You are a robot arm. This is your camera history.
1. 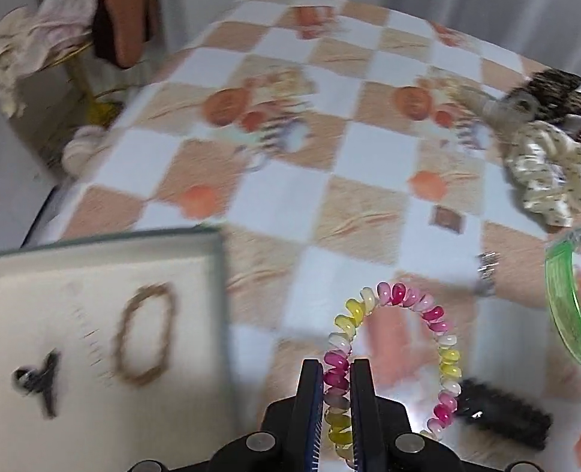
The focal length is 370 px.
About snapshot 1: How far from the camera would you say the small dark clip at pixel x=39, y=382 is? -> The camera is 8 inches from the small dark clip at pixel x=39, y=382.
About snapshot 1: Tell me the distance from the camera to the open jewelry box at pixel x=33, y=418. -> Approximately 7 inches.
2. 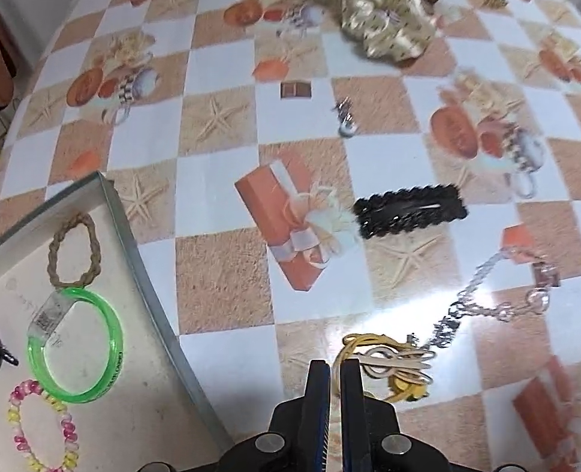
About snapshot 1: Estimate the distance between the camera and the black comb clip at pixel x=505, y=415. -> Close to 7 inches.
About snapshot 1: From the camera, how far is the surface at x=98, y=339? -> Estimated at 8 inches.
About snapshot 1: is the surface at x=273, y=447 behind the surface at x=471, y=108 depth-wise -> no
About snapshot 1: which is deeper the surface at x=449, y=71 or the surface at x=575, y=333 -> That would be the surface at x=449, y=71.
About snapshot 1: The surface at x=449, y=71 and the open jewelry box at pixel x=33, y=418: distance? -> roughly 20 inches
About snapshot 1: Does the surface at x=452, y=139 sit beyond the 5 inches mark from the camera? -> yes
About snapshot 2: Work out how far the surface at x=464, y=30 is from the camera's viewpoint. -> That's 13 inches.
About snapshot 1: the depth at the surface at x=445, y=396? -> Somewhere near 5 inches.
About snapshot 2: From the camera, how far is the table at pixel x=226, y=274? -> About 10 inches.
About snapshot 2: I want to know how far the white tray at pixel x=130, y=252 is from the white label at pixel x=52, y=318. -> Somewhere around 3 inches.
